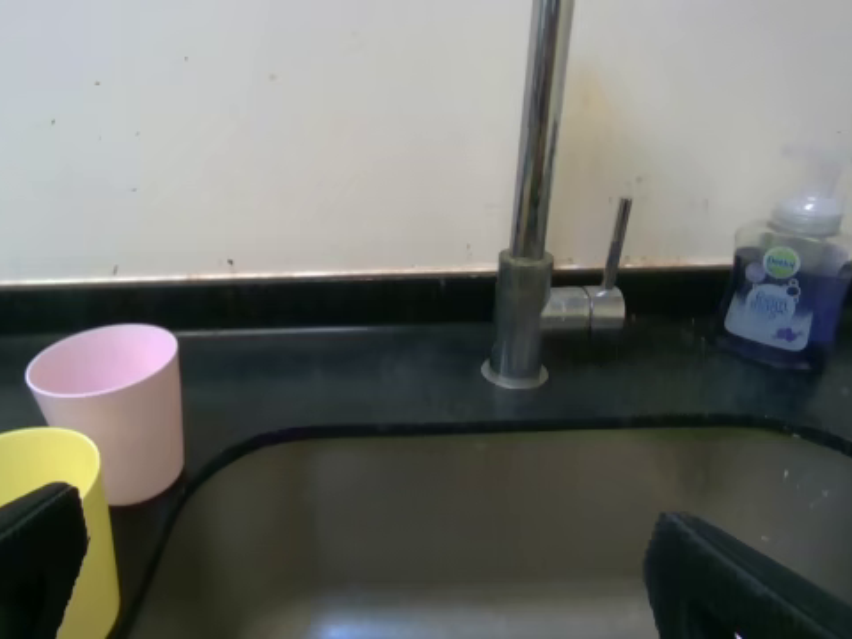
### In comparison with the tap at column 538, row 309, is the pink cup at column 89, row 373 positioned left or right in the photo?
left

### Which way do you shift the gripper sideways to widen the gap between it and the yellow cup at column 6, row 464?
right

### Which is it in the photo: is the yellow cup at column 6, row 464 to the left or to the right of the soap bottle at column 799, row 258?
left

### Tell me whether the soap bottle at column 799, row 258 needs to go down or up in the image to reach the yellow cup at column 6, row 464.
down

